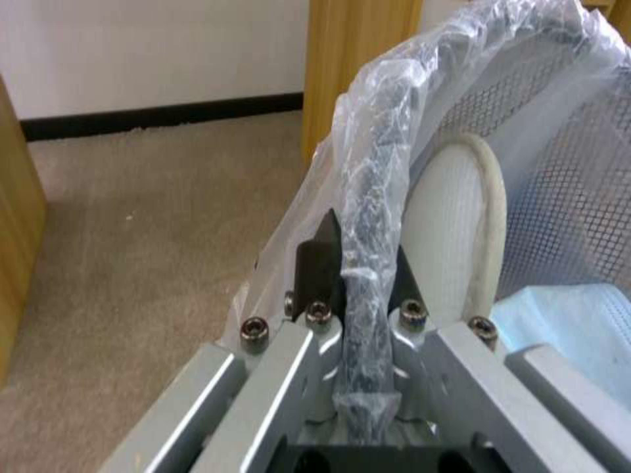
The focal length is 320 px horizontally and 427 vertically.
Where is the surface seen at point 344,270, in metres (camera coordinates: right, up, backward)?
(0.010, -0.008, -0.104)

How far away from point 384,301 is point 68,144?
1.043 m

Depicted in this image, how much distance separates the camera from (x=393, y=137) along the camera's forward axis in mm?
112

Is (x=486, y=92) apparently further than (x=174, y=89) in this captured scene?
No

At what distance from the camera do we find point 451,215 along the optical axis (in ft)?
0.496

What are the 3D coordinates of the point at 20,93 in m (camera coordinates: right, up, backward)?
(-0.748, 0.273, -0.801)

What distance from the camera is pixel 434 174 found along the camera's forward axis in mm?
161

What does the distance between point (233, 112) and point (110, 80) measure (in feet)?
1.121

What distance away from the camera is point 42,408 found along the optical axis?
440 millimetres

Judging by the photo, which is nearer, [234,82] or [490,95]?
[490,95]

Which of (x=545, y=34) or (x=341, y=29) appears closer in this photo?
(x=545, y=34)

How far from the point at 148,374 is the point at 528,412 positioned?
529mm

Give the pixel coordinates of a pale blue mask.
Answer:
[565, 328]

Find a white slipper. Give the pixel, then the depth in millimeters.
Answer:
(460,230), 148 millimeters

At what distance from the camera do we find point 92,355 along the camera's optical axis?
19.39 inches

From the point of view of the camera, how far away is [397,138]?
112 mm

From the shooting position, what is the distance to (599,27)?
13.5 centimetres

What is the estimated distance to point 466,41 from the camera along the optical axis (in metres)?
0.127

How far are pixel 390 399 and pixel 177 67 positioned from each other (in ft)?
3.340
